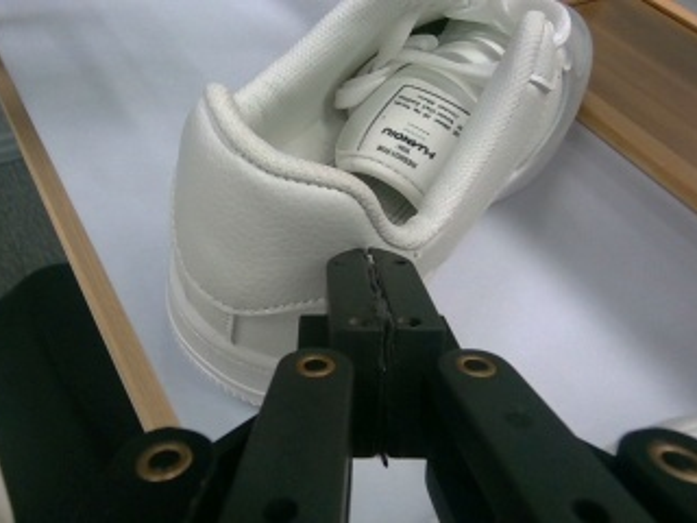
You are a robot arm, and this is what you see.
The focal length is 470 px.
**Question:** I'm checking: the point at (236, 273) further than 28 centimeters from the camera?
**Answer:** No.

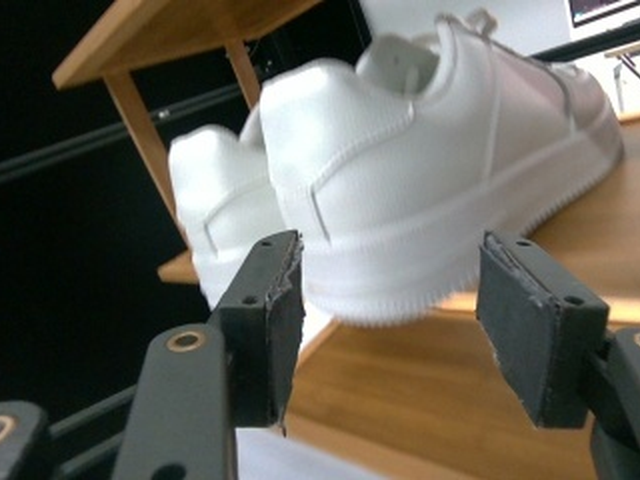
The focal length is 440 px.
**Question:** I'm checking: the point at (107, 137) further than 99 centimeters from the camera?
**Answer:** Yes.

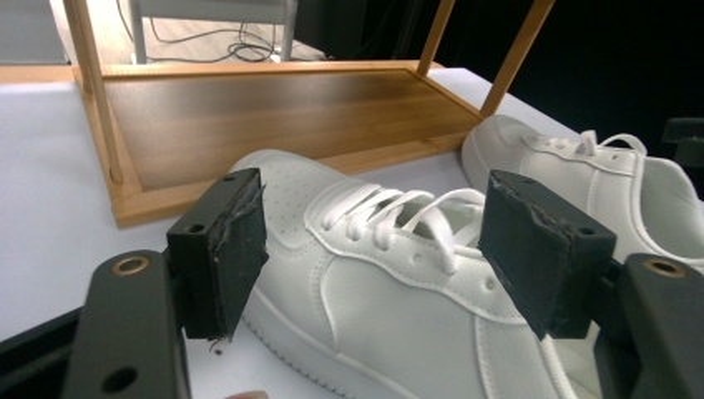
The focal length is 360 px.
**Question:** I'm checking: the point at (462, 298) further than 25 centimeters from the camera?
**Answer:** No.

